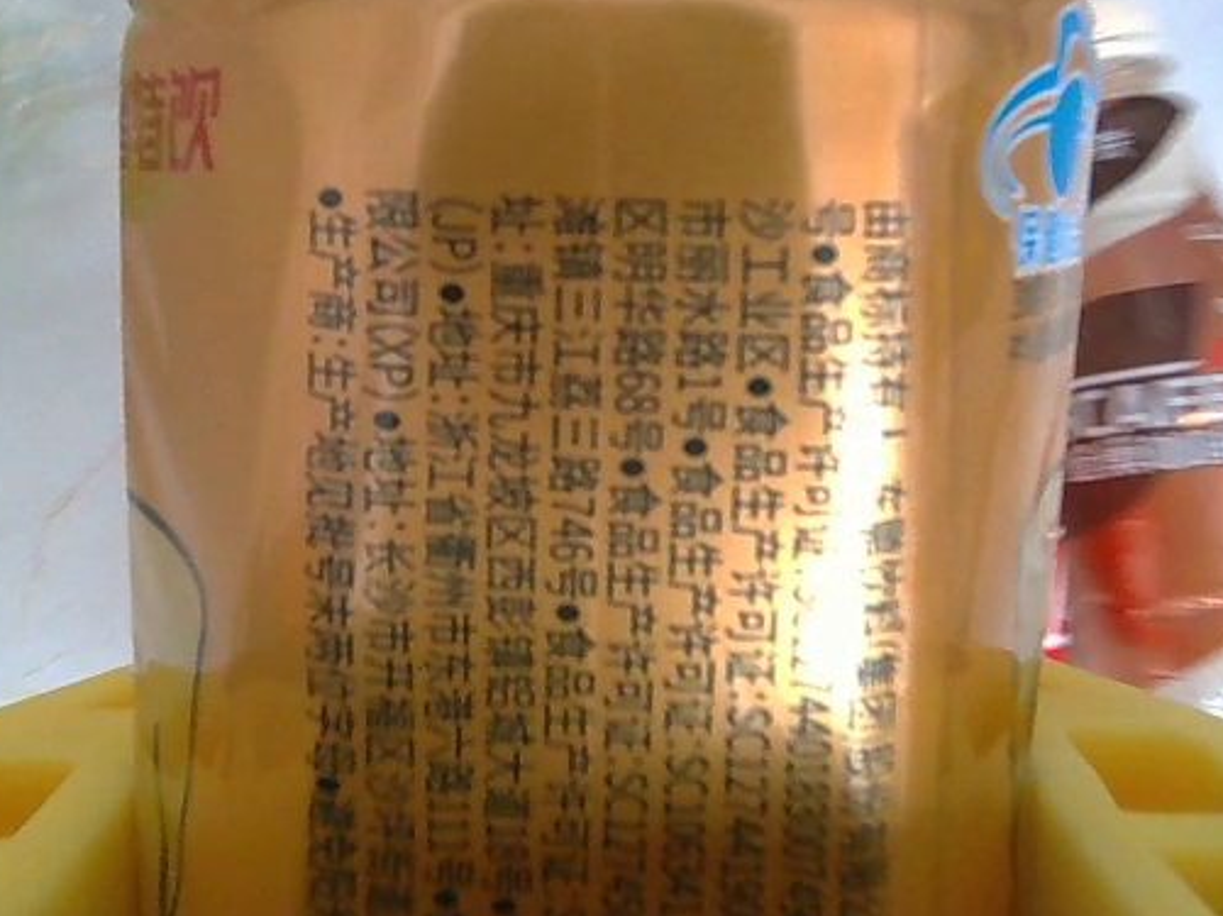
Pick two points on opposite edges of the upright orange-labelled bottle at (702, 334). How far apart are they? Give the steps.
Physical size ~ 6.2 cm
Edge pixels: (123, 334), (1075, 334)
Size in pixels = 1075 - 123 = 952 px
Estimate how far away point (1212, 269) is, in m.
0.190
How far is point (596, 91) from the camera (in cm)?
5.4
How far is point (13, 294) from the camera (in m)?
0.204
